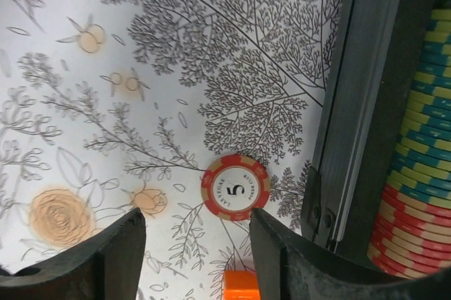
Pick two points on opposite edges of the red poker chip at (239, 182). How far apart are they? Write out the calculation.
True span ≈ 4.0 cm
Edge pixels: (211, 211), (259, 163)
Span in pixels = sqrt((259 - 211)^2 + (211 - 163)^2) = 68 px
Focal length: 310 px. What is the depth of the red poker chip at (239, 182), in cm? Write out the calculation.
Depth = focal length * true span / span in pixels = 310 * 4.0 / 68 = 18.2 cm
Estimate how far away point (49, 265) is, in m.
0.08
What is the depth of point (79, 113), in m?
0.17
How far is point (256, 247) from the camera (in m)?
0.13
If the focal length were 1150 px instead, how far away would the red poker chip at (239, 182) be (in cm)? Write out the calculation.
Depth = focal length * true span / span in pixels = 1150 * 4.0 / 68 = 67.6 cm
